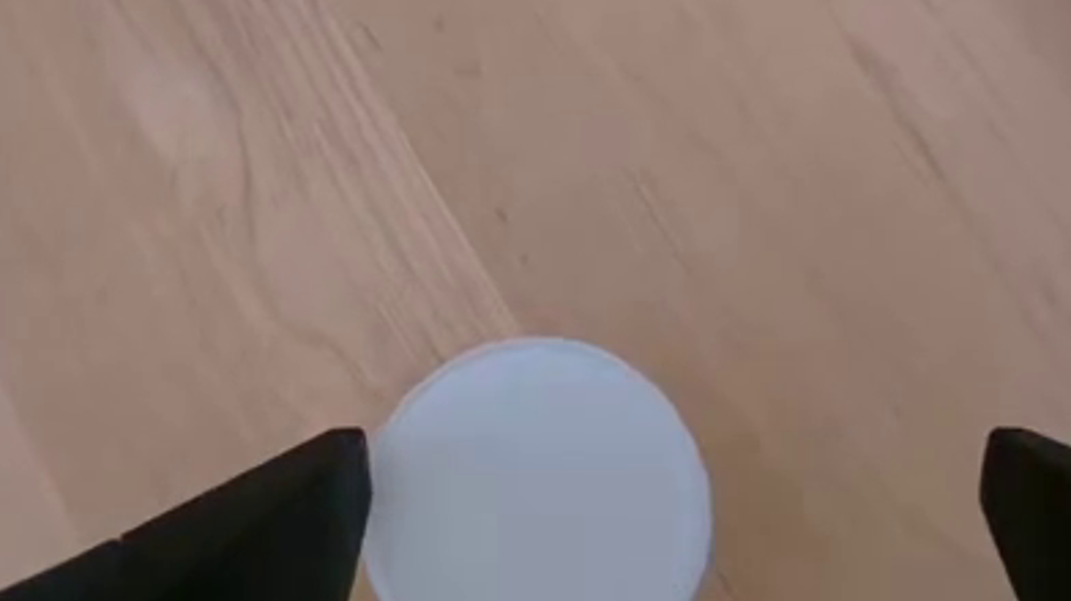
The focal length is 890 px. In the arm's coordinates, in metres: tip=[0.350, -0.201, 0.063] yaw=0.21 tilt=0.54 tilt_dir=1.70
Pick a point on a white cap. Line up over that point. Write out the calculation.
White cap: pixel (539, 514)
Going straight down, the gripper lands at: (672, 457)
Gap right in the picture: about -0.017 m
Gap up in the picture: about -0.007 m
Picture right, in the arm's axes = (cos(yaw), sin(yaw)) = (cos(0.21), sin(0.21)) = (0.978, 0.208)
Picture up, in the arm's axes = (-sin(yaw), cos(yaw)) = (-0.208, 0.978)
Move = gap right * picture right + gap up * picture up = -0.017 * (0.978, 0.208) + (-0.007) * (-0.208, 0.978) = (-0.015, -0.010) m
New position = tip + move = (0.350, -0.201) + (-0.015, -0.010) = (0.335, -0.211) m
Length of the move = sqrt((-0.015)^2 + (-0.010)^2) = 0.018 m
Lined up before the move (within 0.02 m)? 0.018 < 0.02, so yes
